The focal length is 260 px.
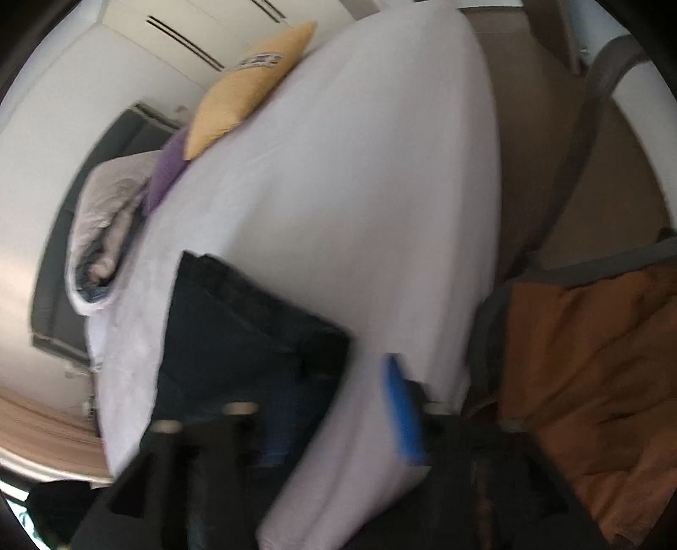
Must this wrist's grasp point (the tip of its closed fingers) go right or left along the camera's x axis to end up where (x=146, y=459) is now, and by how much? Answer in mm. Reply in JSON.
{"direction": "left", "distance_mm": 56}

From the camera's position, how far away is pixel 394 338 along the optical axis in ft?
0.448

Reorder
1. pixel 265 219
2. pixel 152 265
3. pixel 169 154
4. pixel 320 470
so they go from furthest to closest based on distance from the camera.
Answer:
pixel 169 154 > pixel 152 265 > pixel 265 219 > pixel 320 470

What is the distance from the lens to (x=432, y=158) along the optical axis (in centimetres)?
15.6

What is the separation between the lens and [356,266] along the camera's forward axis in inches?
6.33

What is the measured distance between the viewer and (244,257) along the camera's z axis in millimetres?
235

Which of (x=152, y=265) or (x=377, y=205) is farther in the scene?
(x=152, y=265)

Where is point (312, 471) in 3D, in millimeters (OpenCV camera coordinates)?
(-16, 108, 133)

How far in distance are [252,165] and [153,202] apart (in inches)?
27.06

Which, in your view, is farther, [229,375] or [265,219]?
[265,219]

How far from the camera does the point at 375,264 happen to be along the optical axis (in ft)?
0.505

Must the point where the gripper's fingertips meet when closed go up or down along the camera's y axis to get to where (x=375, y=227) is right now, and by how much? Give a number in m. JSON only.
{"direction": "up", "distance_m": 0.080}

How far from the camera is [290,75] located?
396mm

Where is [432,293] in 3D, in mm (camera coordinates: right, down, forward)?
(50, -1, 136)

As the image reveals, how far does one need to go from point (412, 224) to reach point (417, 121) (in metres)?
0.102

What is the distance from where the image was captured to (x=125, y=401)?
419mm

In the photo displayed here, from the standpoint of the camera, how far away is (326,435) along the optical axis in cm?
13.7

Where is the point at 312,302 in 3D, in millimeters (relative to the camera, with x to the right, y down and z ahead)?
(-18, 5, 171)

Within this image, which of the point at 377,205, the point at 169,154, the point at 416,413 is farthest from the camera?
the point at 169,154

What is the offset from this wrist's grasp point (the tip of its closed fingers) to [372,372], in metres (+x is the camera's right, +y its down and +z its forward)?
(0.017, 0.006, 0.007)

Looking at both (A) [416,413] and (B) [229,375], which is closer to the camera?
(A) [416,413]

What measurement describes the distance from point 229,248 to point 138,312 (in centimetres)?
43.9

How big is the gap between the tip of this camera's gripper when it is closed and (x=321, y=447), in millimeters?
56

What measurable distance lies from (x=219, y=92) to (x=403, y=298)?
59.1 cm

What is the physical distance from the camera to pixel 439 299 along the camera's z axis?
0.135m

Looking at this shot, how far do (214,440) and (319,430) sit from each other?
92mm

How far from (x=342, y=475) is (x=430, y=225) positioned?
0.154 meters
